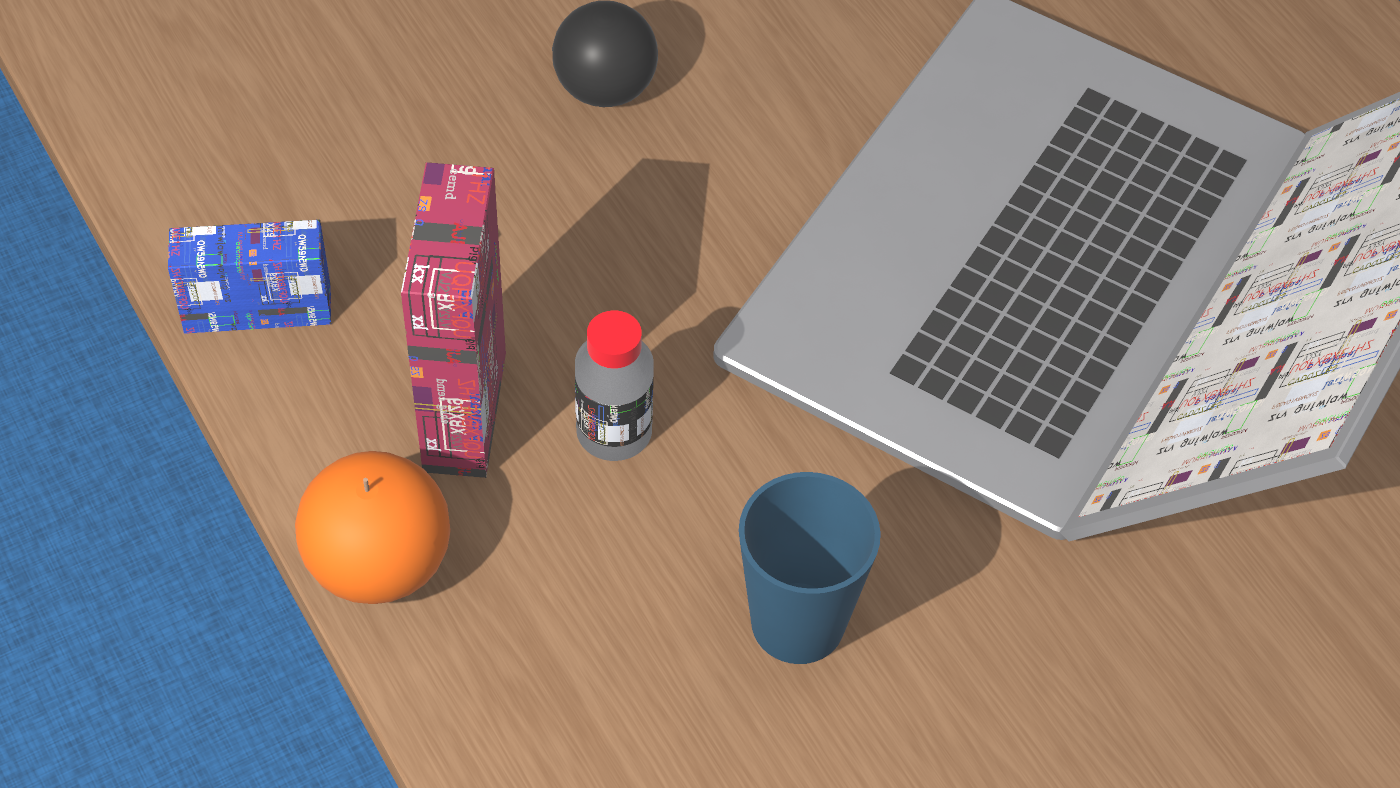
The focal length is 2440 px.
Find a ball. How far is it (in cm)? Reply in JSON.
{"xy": [605, 53], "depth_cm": 150.0}
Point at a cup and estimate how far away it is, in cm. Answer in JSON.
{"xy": [805, 552], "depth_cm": 133.3}
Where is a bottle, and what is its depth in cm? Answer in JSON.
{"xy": [614, 388], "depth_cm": 134.4}
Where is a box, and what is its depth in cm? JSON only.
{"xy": [455, 318], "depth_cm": 126.5}
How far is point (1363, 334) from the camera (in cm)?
126.6
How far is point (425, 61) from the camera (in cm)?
156.9
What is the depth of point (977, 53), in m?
1.571
